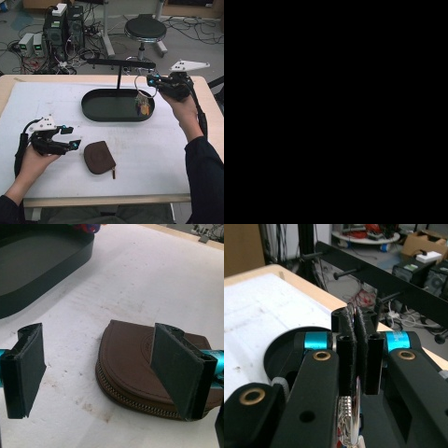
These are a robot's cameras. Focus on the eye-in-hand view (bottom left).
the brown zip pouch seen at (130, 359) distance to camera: 17.5 centimetres
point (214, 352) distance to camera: 8.7 centimetres
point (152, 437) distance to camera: 16.2 centimetres
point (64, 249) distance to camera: 34.7 centimetres
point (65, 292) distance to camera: 26.5 centimetres
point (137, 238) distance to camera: 44.9 centimetres
